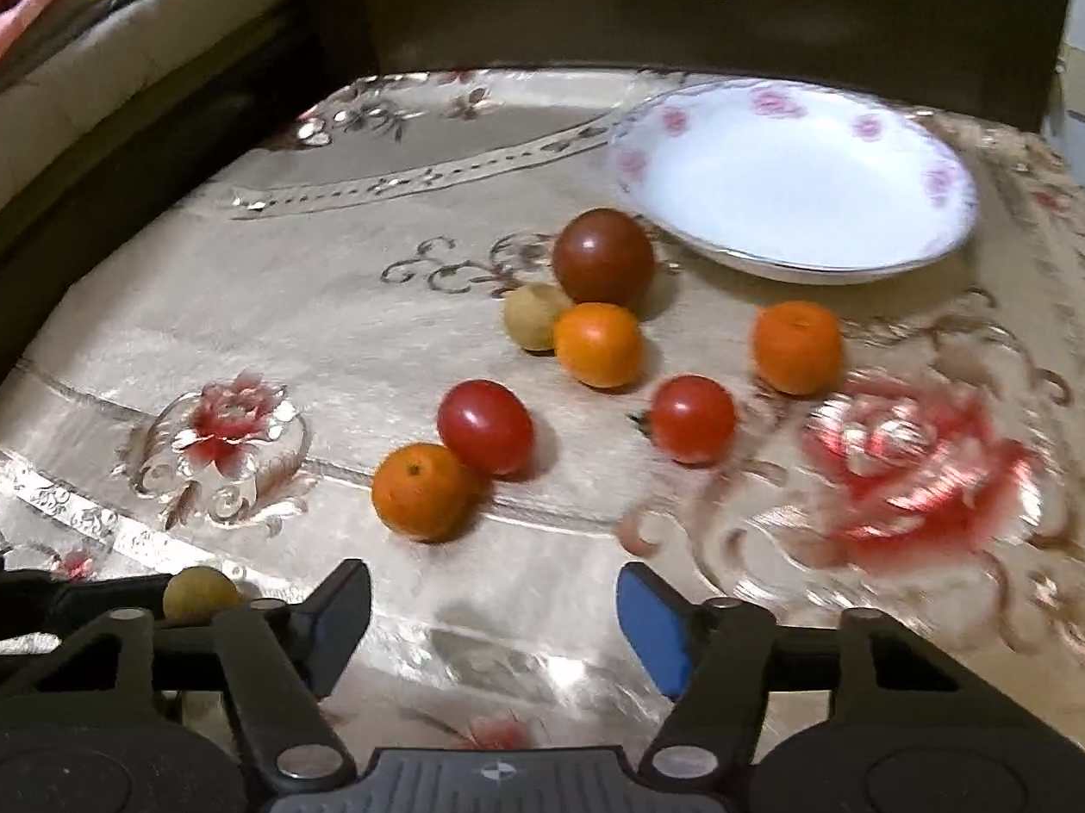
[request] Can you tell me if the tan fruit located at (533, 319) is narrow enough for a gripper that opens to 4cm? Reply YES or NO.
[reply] YES
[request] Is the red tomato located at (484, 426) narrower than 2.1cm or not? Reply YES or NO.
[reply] NO
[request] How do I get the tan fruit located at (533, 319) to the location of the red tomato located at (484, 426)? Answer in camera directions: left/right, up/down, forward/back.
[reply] 1.7cm left, 3.9cm down, 3.4cm back
